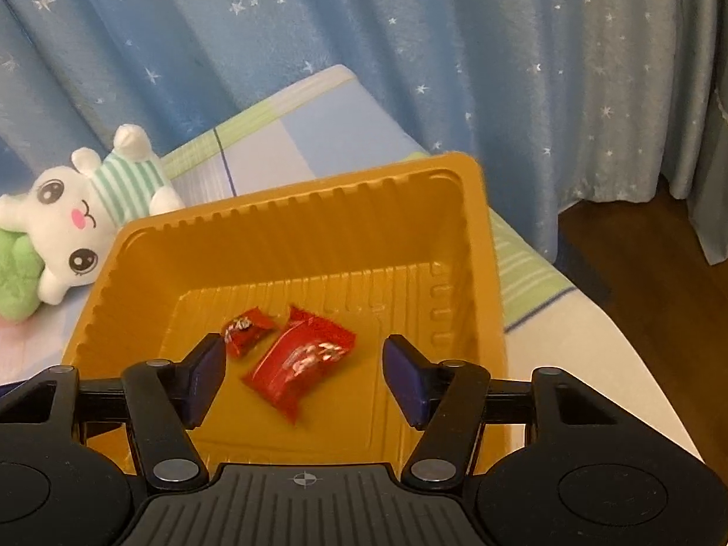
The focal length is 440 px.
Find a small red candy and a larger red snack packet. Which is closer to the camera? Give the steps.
Small red candy: pixel (248, 330), depth ≈ 28.3 cm
Larger red snack packet: pixel (303, 361), depth ≈ 23.7 cm
Depths: 23.7 < 28.3
Closer to the camera: larger red snack packet
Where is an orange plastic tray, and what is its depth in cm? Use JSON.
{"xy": [476, 255], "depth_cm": 19.2}
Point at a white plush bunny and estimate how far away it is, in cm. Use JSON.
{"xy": [88, 214], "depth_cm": 38.5}
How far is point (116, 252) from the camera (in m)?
0.323
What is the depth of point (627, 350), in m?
0.188
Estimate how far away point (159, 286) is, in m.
0.342
